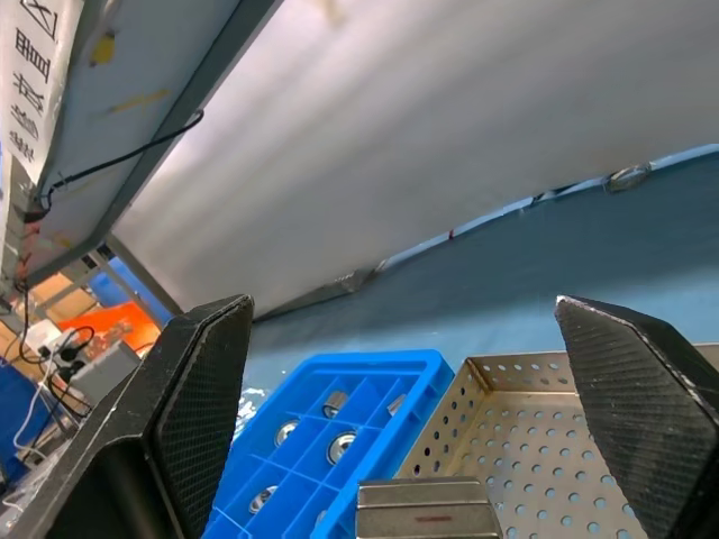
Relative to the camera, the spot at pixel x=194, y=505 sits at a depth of 0.070 metres.
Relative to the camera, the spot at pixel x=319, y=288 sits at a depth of 0.888 metres.
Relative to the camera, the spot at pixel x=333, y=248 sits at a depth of 0.838 metres.
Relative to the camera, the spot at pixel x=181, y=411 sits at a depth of 0.066 metres.
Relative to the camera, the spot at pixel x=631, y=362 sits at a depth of 0.076 metres.
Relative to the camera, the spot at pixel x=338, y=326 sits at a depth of 0.718 metres.
